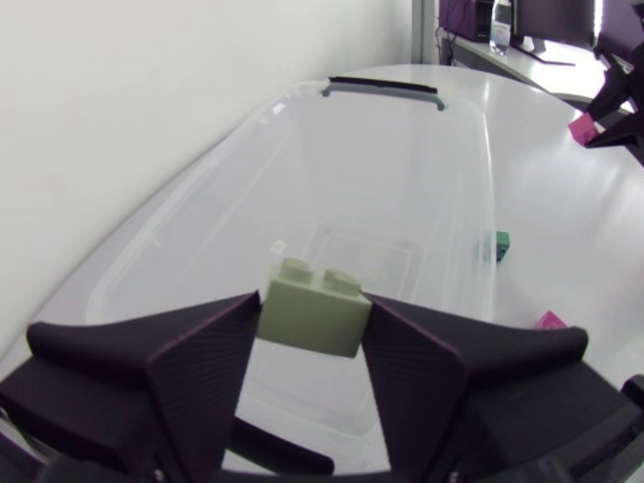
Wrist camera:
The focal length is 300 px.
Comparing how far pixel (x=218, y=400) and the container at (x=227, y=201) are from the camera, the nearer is pixel (x=218, y=400).
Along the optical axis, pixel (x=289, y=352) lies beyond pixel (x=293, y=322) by 19.0 centimetres.
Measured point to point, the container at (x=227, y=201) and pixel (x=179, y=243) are 5.7 centimetres apart.
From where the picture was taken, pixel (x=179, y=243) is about 19.6 centimetres away.
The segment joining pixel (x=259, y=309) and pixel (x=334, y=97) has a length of 22.7 centimetres.
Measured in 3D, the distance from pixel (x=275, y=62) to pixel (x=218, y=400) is 69.6 centimetres.
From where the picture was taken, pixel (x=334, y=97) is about 26.2 centimetres away.
